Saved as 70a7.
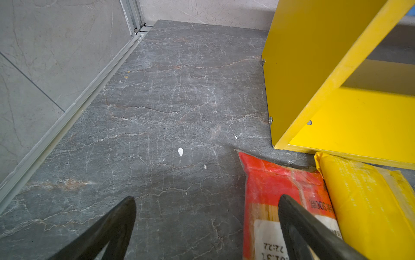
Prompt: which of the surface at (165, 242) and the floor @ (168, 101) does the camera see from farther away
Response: the floor @ (168, 101)

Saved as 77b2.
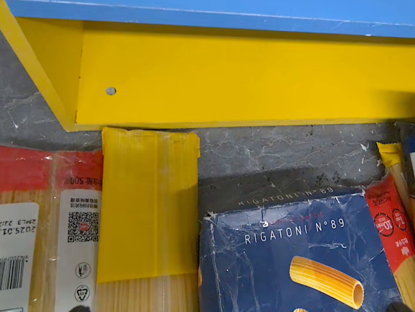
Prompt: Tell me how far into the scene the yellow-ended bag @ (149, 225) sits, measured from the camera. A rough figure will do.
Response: 25 cm

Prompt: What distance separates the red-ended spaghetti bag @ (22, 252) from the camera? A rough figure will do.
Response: 23 cm

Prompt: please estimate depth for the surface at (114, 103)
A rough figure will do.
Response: 31 cm

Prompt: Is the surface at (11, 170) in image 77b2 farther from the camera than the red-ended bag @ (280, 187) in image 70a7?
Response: yep

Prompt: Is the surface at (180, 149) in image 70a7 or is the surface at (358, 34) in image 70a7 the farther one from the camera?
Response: the surface at (180, 149) in image 70a7

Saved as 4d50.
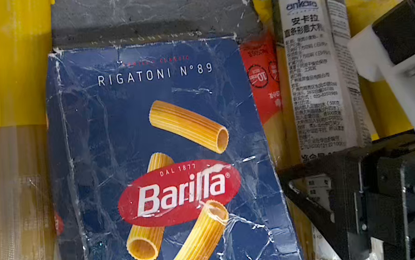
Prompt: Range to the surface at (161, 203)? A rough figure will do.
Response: 20 cm

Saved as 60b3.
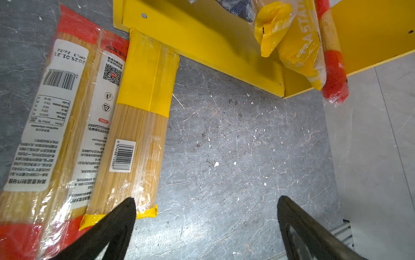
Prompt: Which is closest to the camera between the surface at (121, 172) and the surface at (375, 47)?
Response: the surface at (121, 172)

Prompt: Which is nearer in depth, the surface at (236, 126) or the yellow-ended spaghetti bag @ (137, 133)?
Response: the yellow-ended spaghetti bag @ (137, 133)

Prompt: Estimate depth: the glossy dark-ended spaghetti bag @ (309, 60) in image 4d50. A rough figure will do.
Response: 29 cm

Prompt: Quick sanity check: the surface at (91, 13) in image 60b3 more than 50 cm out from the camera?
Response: nope

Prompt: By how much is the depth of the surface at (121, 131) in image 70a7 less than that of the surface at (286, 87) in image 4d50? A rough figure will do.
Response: 10 cm

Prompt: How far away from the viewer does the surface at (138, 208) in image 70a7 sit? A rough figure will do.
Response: 14 cm

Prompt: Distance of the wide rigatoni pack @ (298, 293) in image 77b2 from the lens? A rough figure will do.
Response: 21 cm

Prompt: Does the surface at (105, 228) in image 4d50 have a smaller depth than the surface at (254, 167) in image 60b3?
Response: yep

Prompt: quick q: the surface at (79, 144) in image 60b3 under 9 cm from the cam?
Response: nope

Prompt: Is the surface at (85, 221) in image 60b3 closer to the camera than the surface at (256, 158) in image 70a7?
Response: nope

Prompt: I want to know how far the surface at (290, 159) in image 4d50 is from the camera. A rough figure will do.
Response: 28 cm

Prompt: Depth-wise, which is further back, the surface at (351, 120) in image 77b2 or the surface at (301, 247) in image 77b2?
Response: the surface at (351, 120) in image 77b2

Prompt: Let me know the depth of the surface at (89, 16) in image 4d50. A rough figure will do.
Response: 27 cm

